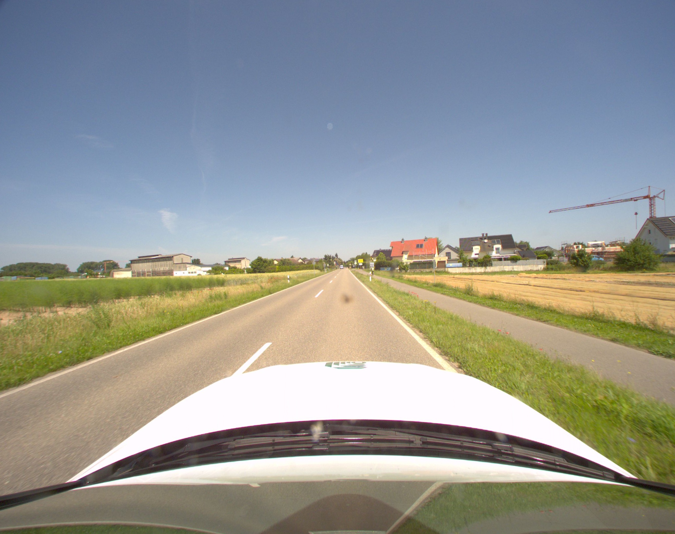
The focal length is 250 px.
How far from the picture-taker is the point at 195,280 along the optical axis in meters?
29.7

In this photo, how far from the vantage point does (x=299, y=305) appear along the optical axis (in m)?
10.1

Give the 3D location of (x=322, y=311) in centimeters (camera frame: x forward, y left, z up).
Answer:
(864, 68, -156)

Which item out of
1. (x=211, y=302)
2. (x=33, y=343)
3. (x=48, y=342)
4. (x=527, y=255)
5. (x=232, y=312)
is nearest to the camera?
(x=33, y=343)

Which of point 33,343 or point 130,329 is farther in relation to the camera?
point 130,329

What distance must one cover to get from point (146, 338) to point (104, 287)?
566 inches

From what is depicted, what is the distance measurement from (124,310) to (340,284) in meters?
14.6

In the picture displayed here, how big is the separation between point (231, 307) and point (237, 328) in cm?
463

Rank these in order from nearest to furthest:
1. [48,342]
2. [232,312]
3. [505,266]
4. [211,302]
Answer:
[48,342] < [232,312] < [211,302] < [505,266]

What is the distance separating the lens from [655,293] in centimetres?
1717

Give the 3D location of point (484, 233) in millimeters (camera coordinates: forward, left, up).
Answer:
(77851, -43800, 9717)

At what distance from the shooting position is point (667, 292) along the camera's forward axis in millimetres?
16845

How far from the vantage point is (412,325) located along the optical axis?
6270mm

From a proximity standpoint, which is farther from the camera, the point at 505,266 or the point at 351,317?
the point at 505,266

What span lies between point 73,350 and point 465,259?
2846 inches

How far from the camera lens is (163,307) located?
1031 centimetres

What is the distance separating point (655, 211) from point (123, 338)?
123 metres

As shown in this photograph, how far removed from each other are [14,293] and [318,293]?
16992 millimetres

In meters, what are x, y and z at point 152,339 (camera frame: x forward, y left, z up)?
(6.08, 4.57, -1.75)

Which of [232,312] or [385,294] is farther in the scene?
[385,294]

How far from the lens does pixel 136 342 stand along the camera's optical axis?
5.85 m

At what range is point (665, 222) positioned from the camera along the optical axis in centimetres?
6127

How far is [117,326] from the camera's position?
707cm
